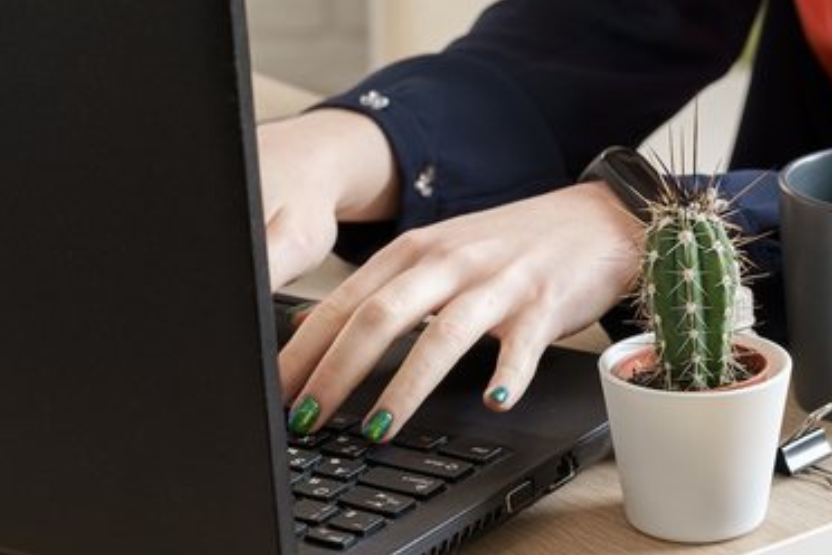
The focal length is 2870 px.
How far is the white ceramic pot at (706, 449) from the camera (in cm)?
93.3
